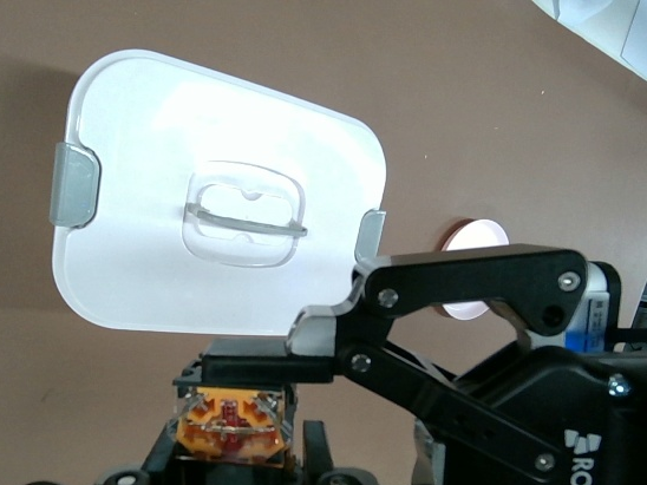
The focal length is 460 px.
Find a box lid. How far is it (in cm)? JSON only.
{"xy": [164, 177], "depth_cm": 39.3}
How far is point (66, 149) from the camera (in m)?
0.354
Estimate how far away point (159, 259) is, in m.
0.409
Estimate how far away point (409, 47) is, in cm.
66.1
